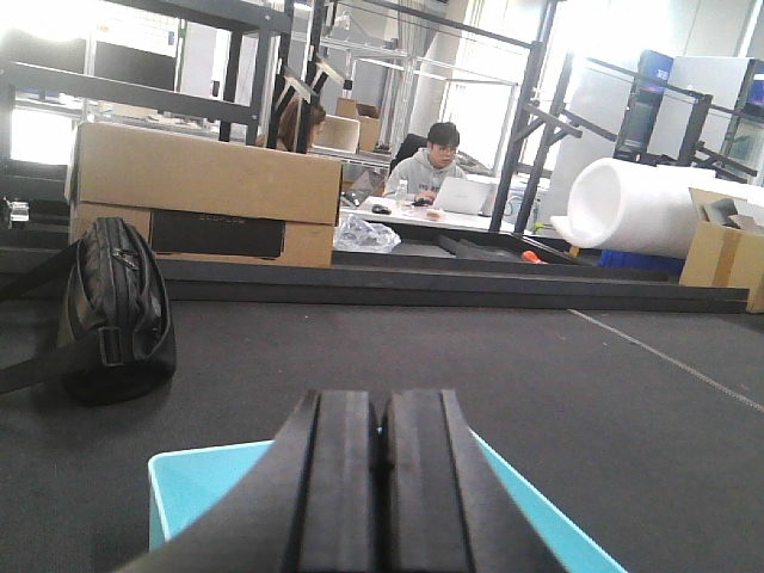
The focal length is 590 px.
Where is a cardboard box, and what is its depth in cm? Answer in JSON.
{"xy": [208, 199], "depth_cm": 107.7}
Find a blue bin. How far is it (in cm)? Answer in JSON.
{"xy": [189, 480], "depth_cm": 47.8}
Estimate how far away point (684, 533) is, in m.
0.648
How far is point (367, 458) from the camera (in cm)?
9.0
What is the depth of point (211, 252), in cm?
112.3
